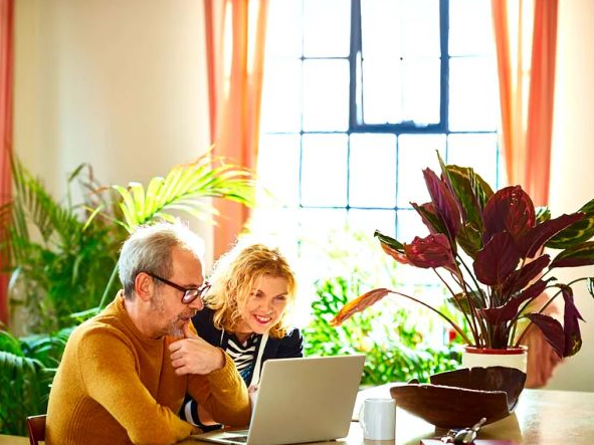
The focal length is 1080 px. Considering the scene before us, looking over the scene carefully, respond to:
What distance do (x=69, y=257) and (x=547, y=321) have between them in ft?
11.5

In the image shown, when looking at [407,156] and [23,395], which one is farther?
[407,156]

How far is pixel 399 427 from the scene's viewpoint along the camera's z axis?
3.12 meters

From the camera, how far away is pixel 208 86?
670 cm

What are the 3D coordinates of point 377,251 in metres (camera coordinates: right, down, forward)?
(0.48, 0.17, 6.40)

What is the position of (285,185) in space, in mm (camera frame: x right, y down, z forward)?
(-71, -241, 6986)

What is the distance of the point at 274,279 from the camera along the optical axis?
147 inches

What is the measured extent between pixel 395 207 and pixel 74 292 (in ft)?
6.80

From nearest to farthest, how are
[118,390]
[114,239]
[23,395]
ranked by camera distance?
[118,390] → [23,395] → [114,239]

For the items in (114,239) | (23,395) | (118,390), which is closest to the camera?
(118,390)

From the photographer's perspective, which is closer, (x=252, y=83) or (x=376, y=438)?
(x=376, y=438)

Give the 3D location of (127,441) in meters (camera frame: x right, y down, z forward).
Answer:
(-0.48, 0.62, 3.05)

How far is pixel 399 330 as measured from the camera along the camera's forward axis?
20.4 ft

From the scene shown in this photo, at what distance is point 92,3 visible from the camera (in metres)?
7.11

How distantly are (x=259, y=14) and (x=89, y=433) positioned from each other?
410cm

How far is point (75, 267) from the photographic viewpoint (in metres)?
6.12

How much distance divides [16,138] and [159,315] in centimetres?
420

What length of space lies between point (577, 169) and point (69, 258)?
9.96 feet

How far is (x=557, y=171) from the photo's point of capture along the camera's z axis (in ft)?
20.8

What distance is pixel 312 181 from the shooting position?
703 cm

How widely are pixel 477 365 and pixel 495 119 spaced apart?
130 inches

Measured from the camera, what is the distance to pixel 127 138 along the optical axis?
7032mm
